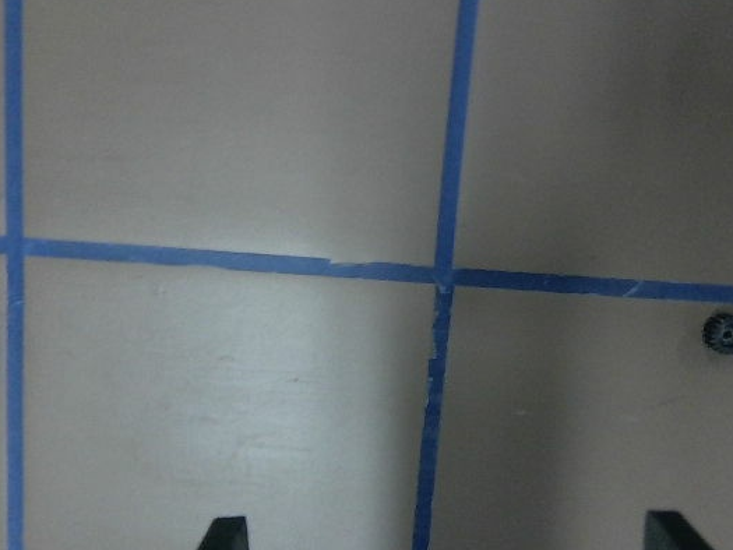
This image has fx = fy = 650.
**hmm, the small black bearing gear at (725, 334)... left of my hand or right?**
right

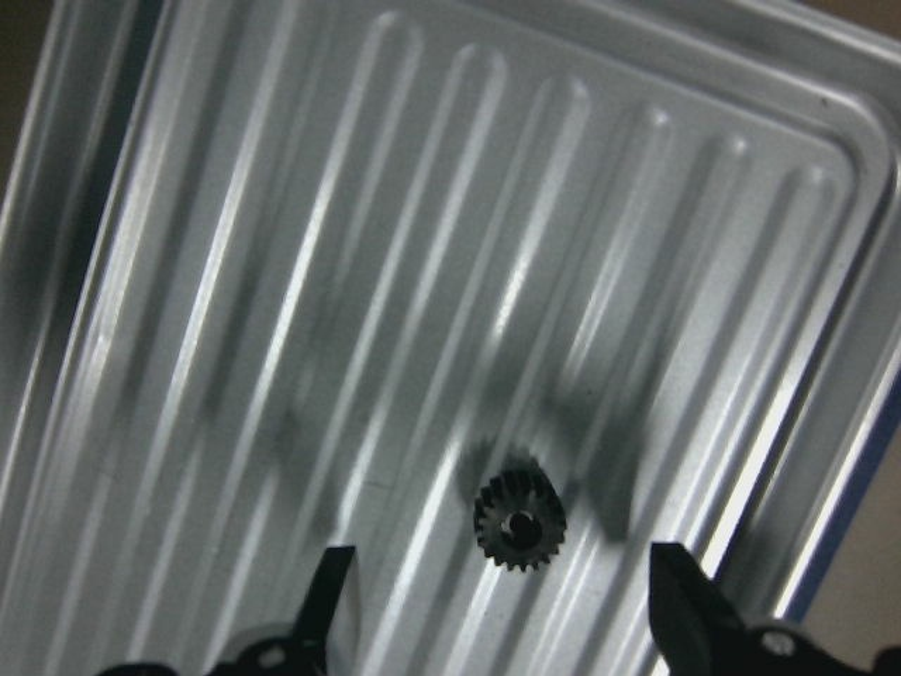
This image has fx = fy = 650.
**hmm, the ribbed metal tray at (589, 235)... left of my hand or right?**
right

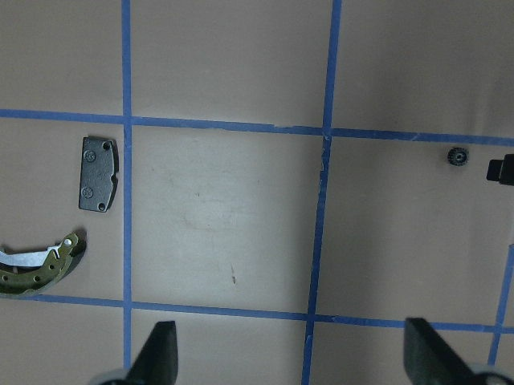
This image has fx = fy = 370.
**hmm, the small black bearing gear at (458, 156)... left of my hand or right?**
right

